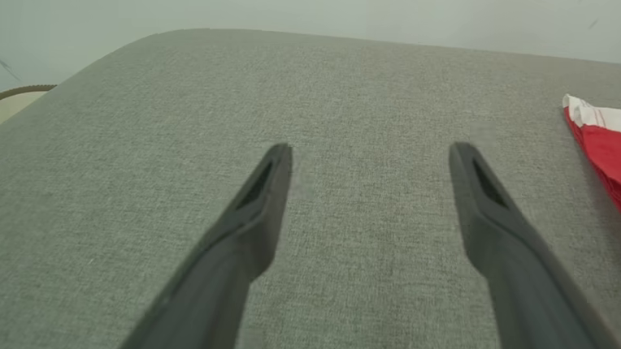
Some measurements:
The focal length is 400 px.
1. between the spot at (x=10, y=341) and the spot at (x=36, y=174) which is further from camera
The spot at (x=36, y=174)
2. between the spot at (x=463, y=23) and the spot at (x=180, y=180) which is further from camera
The spot at (x=463, y=23)
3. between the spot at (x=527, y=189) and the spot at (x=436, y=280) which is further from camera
The spot at (x=527, y=189)
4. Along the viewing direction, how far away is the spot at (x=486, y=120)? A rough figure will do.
28 centimetres
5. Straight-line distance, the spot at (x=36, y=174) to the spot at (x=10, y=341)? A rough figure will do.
12 centimetres
